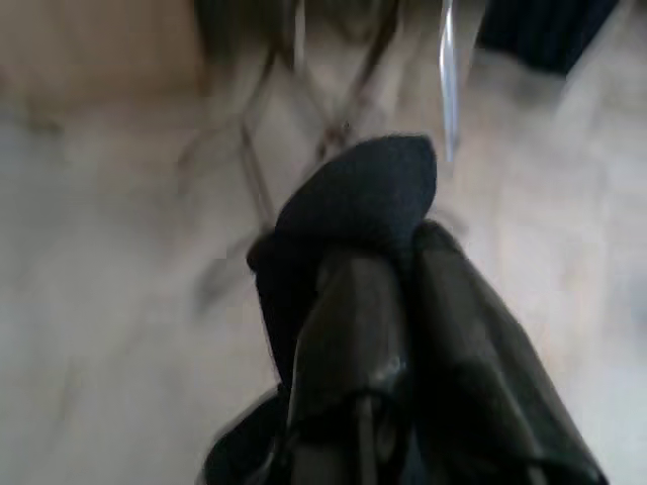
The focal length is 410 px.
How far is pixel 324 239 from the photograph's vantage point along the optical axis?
0.082 meters

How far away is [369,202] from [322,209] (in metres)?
0.012

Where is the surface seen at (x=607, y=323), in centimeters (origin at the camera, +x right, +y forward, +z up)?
(58.9, 84.0, -17.3)

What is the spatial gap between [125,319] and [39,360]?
177 mm

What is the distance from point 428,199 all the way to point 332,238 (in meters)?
0.024

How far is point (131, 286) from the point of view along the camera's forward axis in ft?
2.934

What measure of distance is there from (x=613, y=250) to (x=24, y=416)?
1.307m

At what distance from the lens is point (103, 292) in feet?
2.907

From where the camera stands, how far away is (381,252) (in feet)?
0.243

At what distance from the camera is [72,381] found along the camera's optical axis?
31.22 inches

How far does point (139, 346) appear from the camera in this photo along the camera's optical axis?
82.1cm

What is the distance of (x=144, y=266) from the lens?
92.8 centimetres

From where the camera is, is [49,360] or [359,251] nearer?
[359,251]

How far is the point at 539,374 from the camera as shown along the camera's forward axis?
66mm

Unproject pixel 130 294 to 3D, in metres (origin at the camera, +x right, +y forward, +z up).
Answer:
(-0.423, 0.883, -0.118)

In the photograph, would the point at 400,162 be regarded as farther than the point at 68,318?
No

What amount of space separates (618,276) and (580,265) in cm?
7.8

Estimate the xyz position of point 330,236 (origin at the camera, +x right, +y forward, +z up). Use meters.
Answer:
(0.001, 0.081, 0.001)

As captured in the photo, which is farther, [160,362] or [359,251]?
[160,362]

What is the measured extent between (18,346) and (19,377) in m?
0.065

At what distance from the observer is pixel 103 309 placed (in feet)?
2.831
